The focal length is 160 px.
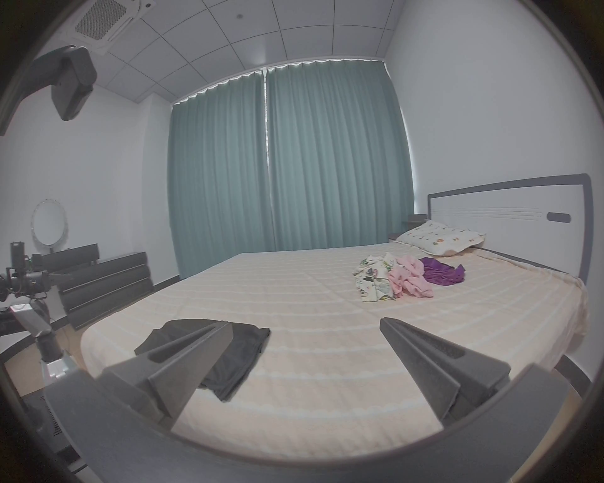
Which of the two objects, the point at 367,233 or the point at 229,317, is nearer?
the point at 229,317

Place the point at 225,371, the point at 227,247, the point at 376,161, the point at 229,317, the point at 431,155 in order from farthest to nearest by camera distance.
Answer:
the point at 227,247 > the point at 376,161 > the point at 431,155 > the point at 229,317 > the point at 225,371

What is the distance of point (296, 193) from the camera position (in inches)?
71.97

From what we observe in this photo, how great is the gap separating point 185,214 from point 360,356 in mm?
2572

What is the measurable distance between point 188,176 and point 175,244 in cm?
102.0

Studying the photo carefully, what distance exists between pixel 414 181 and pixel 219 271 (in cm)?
217.8

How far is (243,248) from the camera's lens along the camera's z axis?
79.84 inches

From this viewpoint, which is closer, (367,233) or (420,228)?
(420,228)

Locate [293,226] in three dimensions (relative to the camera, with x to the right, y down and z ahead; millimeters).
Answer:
(-89, -183, 1893)

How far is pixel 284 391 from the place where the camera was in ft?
0.740

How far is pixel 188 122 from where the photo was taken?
1.792 meters

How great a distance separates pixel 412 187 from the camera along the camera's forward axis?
165.5 cm

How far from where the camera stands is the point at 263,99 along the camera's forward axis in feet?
5.415

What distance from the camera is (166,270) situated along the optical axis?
6.300ft

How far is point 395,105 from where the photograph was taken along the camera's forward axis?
1.496 meters

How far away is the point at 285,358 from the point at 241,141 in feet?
7.380

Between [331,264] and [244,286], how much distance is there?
1.706ft

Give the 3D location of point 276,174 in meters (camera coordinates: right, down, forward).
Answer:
(-0.284, -0.796, 1.810)

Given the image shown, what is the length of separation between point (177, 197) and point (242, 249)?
1.307 m

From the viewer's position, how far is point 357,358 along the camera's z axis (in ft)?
0.947

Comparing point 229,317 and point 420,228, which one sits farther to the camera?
point 420,228

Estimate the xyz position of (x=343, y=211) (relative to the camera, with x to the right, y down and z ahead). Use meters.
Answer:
(0.475, -0.354, 1.807)

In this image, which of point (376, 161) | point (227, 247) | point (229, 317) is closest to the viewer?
point (229, 317)
